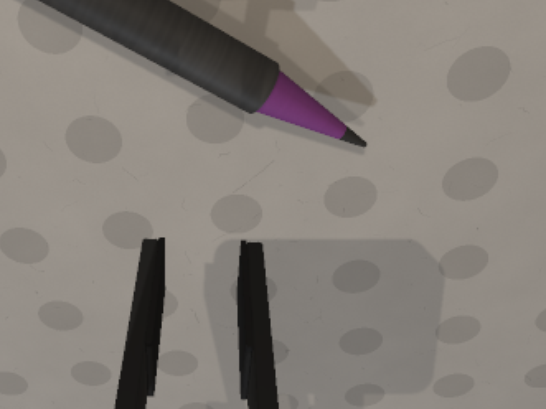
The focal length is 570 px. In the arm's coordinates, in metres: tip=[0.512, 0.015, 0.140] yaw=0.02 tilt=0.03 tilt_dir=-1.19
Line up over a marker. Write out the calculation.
Marker: pixel (137, 17)
Where the gripper would land: (204, 109)
Error right in the image: about -0.018 m
Error up in the image: about 0.038 m
Image right, in the arm's axes = (cos(yaw), sin(yaw)) = (cos(0.02), sin(0.02)) = (1.000, 0.020)
Image up, in the arm's axes = (-sin(yaw), cos(yaw)) = (-0.020, 1.000)
Move = error right * image right + error up * image up = -0.018 * (1.000, 0.020) + 0.038 * (-0.020, 1.000) = (-0.019, 0.038) m
Target = tip + move = (0.512, 0.015) + (-0.019, 0.038) = (0.493, 0.053) m
Distance to move = sqrt((-0.019)^2 + 0.038^2) = 0.042 m
Lined up before moving (within 0.02 m)? 0.042 >= 0.02, so no
